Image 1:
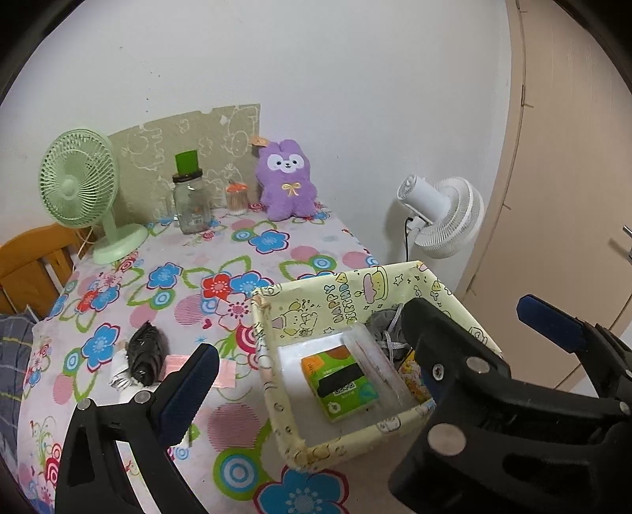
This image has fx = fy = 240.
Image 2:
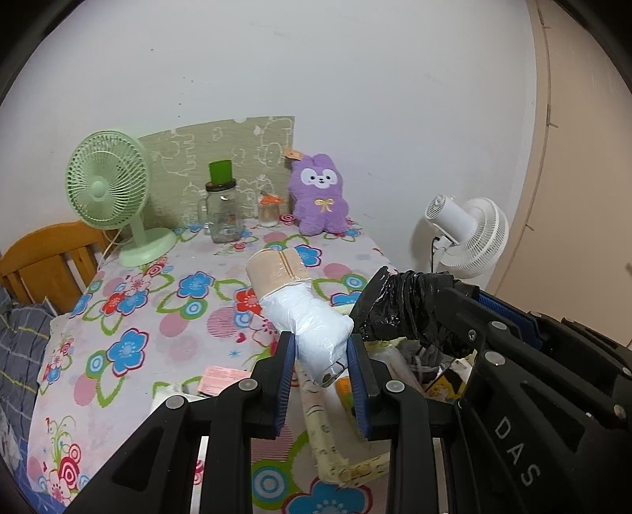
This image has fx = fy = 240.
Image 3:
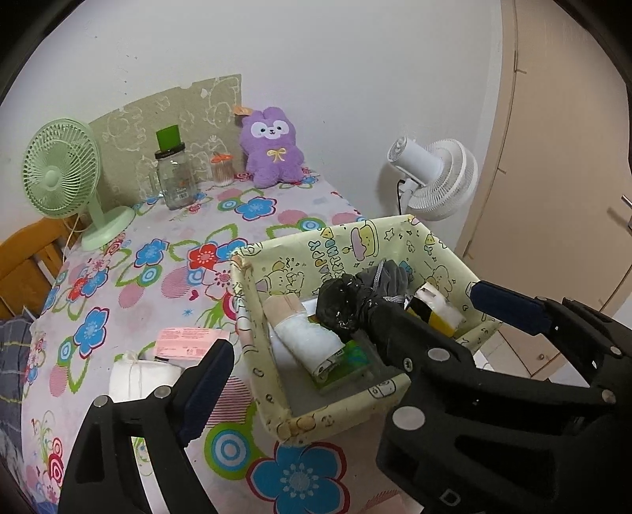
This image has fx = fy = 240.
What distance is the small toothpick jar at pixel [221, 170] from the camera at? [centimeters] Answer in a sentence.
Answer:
It's 51.3 cm away.
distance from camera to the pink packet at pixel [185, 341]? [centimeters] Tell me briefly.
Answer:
Close to 23.4 cm.
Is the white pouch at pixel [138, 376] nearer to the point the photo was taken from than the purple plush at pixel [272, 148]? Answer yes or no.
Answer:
Yes.
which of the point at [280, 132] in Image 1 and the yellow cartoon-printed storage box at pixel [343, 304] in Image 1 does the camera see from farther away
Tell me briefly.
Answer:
the point at [280, 132] in Image 1
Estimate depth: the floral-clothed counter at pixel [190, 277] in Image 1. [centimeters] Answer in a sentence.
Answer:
The floral-clothed counter at pixel [190, 277] in Image 1 sits about 38.4 cm away.
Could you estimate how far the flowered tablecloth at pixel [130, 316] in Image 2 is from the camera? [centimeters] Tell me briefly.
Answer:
Estimated at 33.3 cm.
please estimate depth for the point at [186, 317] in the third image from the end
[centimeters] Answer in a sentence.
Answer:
I'd say 31.3 cm.
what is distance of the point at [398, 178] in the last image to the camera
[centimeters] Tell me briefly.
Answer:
Roughly 83.5 cm from the viewpoint.
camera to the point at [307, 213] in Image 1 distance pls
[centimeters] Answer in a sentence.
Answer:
The camera is 57.2 cm from the point at [307, 213] in Image 1.
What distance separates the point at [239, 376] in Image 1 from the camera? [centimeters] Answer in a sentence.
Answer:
It's 25.0 cm away.
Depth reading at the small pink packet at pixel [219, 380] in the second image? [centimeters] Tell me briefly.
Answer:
Estimated at 25.7 cm.
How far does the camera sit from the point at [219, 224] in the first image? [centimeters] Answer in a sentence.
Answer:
It's roughly 54.1 cm from the lens.
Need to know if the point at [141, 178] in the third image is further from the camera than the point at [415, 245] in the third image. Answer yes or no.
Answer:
Yes.
